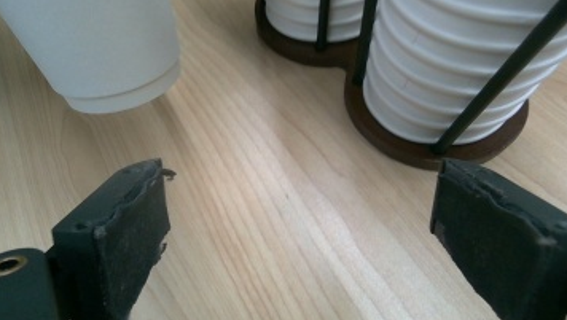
So which is further, the table near (x=325, y=247) or the surface at (x=214, y=58)?
the surface at (x=214, y=58)
Can you estimate how far the table near (x=325, y=247) is from the surface at (x=214, y=58)?
0.16 meters
Tell me the distance between the camera and the surface at (x=53, y=268).
0.06 meters
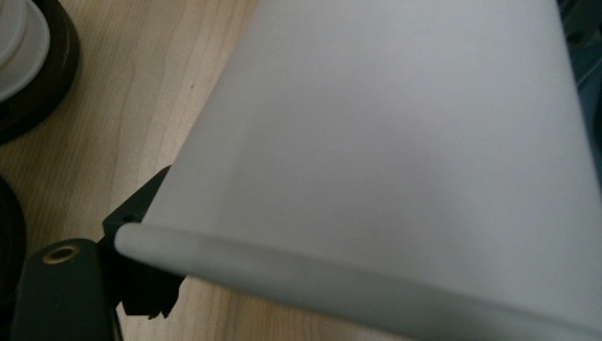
Can you estimate how far the surface at (x=66, y=66) is from the surface at (x=118, y=27)?
0.04 meters
Tell me the distance between the camera and the surface at (x=83, y=107).
0.16 meters
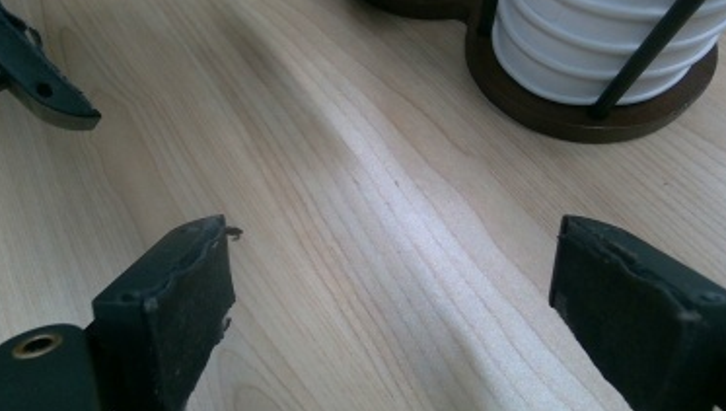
Can you estimate how far the surface at (x=345, y=205) is from the lowest cups near (x=596, y=32)?
0.11 meters
Tell me the distance between the camera and the lowest cups near (x=596, y=32).
0.15 meters
